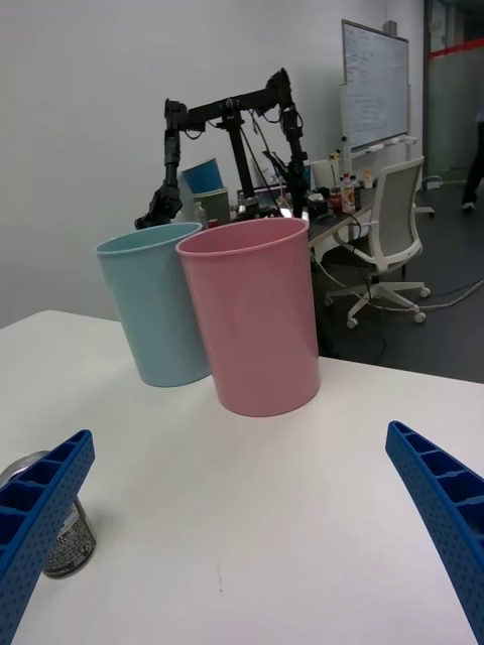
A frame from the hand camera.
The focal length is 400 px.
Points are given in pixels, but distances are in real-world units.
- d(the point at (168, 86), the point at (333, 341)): 1.66m
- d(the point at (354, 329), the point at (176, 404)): 2.08m
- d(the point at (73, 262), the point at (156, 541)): 1.56m
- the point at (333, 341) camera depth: 2.37m
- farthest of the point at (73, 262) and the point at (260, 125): The point at (260, 125)
